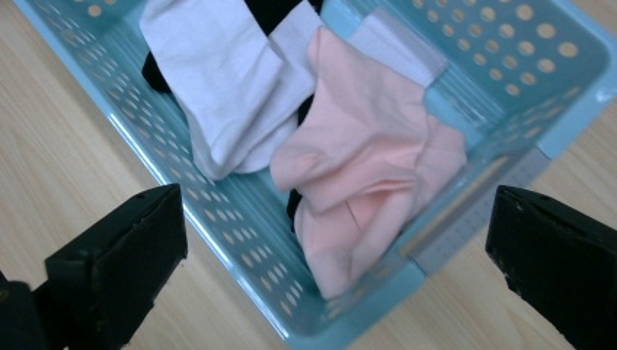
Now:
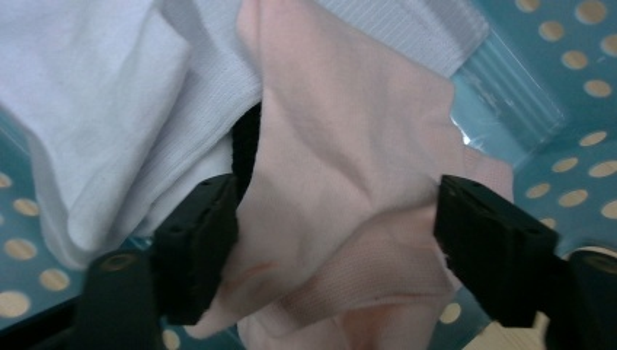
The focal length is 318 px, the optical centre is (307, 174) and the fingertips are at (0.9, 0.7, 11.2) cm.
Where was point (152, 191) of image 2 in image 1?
[251, 143]
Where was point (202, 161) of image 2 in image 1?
[280, 127]
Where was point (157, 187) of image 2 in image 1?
[254, 141]
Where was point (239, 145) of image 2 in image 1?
[300, 117]
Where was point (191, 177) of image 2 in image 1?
[272, 137]
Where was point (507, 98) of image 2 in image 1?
[464, 101]
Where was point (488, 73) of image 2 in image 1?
[451, 87]
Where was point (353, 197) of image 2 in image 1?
[361, 128]
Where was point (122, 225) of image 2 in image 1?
[234, 159]
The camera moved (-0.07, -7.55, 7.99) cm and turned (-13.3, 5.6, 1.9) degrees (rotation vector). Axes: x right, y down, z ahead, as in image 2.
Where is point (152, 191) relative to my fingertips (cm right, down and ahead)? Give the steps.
Same point in image 1: (251, 143)
Lens distortion: small
Without the rotation = (251, 143) rotated by (13.3, -5.6, -1.9) degrees = (212, 66)
Parallax in y = 66 − 191 = -125 px
Pixels from centre = 66 − 174 = -108 px
Depth = (focal length × move down − pixels from centre × move ahead) ÷ parallax = (318 × (-7.55) − (-108) × 7.99) ÷ (-125) = (-2400.9 − (-862.92)) ÷ (-125) = -1537.98 ÷ (-125) = 12.3 cm
Right of the camera = (x − centre x) × depth ÷ focal length = (152 − 307) × 12.3 ÷ 318 = -6.0 cm
Down from the camera = (y − centre y) × depth ÷ focal length = (191 − 174) × 12.3 ÷ 318 = 0.7 cm
Offset = (right, down, depth) − fingertips = (-6.0, 0.7, 12.3) − (0.9, 0.7, 11.2) = (-6.9, 0.0, 1.1) cm
Between the fingers? no
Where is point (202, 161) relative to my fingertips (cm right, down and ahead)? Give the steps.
Same point in image 1: (280, 127)
Lens distortion: small
Without the rotation = (280, 127) rotated by (13.3, -5.6, -1.9) degrees = (242, 48)
Parallax in y = 48 − 161 = -113 px
Pixels from centre = 48 − 174 = -126 px
Depth = (focal length × move down − pixels from centre × move ahead) ÷ parallax = (318 × (-7.55) − (-126) × 7.99) ÷ (-113) = (-2400.9 − (-1006.74)) ÷ (-113) = -1394.16 ÷ (-113) = 12.3 cm
Right of the camera = (x − centre x) × depth ÷ focal length = (202 − 307) × 12.3 ÷ 318 = -4.1 cm
Down from the camera = (y − centre y) × depth ÷ focal length = (161 − 174) × 12.3 ÷ 318 = -0.5 cm
Offset = (right, down, depth) − fingertips = (-4.1, -0.5, 12.3) − (0.9, 0.7, 11.2) = (-5.0, -1.2, 1.1) cm
Between the fingers? maybe
